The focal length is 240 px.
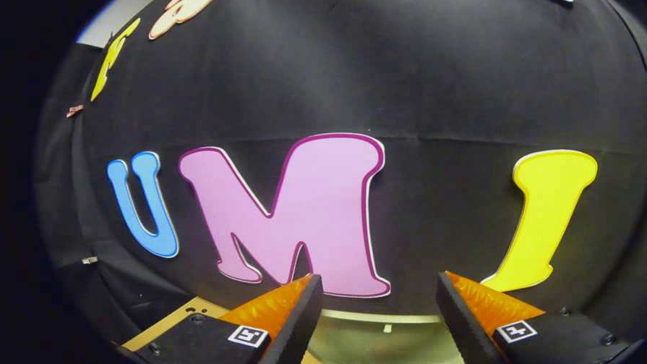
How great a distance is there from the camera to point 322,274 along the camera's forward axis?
0.347 meters

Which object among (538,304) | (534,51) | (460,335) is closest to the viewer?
(460,335)

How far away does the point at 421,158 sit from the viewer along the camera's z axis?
247 millimetres

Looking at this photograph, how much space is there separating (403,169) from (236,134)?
0.232 meters

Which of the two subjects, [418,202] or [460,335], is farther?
[418,202]

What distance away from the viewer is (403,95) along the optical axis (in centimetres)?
23.4

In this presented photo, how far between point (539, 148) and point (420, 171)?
0.166 meters

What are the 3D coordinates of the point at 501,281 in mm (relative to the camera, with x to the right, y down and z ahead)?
(281, 196, 265)

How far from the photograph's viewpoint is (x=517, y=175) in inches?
8.23

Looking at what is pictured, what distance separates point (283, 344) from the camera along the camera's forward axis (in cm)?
6.9

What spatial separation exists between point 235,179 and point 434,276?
1.125 ft

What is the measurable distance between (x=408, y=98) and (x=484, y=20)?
171 mm

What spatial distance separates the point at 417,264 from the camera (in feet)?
0.973

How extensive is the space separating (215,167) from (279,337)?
1.033 ft

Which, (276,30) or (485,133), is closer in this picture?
(485,133)

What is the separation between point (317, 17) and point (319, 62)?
3.21 inches

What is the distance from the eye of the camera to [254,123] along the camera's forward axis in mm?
297

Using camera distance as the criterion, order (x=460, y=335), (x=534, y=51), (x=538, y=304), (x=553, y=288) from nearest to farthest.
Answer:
(x=460, y=335) → (x=534, y=51) → (x=553, y=288) → (x=538, y=304)

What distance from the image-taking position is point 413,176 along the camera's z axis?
256 mm

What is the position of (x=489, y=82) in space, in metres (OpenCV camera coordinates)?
(0.184, -0.135, 0.194)

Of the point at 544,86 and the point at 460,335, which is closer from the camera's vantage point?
the point at 460,335

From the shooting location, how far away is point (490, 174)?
8.83 inches

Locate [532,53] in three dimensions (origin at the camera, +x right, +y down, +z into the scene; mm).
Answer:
(251, -192, 156)
